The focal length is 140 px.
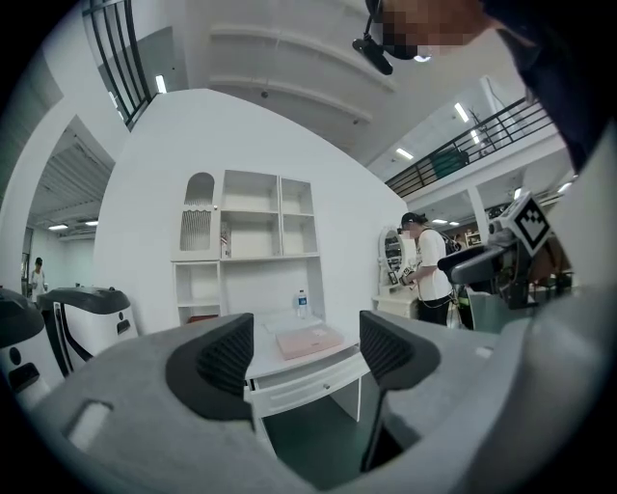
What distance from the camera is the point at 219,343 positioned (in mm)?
53

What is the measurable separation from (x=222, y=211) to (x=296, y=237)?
2.154ft

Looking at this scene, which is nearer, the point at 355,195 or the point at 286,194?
the point at 286,194

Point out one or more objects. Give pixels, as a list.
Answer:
- person [429,269]

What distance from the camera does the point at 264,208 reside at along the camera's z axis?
1.202 meters

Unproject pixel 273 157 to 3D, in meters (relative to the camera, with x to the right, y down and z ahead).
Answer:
(-0.363, -0.886, 1.343)

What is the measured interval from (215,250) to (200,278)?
349 millimetres

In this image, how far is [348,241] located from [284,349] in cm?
121.8

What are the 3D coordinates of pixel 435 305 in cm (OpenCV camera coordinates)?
(116.7, 56.7, 103.3)

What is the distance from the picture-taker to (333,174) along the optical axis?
163.6 cm

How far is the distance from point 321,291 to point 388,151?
16.496 feet

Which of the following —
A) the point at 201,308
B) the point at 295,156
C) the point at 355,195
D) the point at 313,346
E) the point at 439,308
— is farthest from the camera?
the point at 355,195

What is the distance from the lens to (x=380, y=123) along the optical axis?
3369 millimetres

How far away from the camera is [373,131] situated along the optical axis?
3700 mm

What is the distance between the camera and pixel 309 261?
1257 mm

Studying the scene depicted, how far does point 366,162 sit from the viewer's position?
4248 millimetres

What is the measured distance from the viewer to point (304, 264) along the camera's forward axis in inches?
51.40

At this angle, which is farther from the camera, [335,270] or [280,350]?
[335,270]
